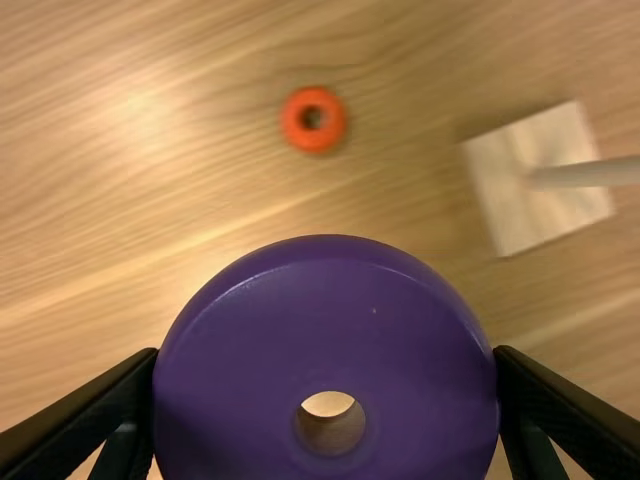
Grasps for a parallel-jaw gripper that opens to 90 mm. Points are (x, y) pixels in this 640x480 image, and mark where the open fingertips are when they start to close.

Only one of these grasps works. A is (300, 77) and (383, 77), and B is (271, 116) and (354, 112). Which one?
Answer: B

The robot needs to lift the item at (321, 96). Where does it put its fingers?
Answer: [[269, 121], [358, 126]]

